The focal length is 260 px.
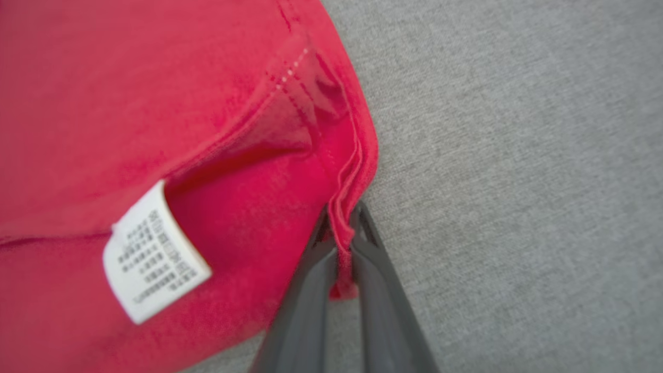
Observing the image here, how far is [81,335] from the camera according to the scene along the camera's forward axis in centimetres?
9.5

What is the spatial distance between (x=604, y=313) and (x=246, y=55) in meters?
0.167

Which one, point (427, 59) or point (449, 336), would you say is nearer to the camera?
point (449, 336)

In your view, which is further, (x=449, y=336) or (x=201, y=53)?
(x=201, y=53)

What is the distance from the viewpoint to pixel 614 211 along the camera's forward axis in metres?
0.091

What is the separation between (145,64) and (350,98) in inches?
3.60

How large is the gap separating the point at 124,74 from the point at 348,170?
0.352ft

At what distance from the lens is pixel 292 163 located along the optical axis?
98 millimetres

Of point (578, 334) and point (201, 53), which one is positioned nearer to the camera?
point (578, 334)

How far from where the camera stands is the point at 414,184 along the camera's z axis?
95 millimetres

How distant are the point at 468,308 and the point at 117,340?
12.8 cm

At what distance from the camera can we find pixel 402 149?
0.098 meters

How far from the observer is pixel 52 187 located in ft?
0.341

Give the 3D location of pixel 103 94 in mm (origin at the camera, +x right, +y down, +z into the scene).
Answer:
(-99, -40, 110)

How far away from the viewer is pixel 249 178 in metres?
0.099

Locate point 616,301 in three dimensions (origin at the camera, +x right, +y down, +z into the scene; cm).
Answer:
(10.0, 4.0, 8.6)

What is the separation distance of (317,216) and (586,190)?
10.0cm

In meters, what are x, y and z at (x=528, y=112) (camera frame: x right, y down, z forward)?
(0.077, -0.029, 0.099)

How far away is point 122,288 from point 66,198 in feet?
0.217

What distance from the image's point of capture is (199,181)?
0.099 meters

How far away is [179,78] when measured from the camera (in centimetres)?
11.0
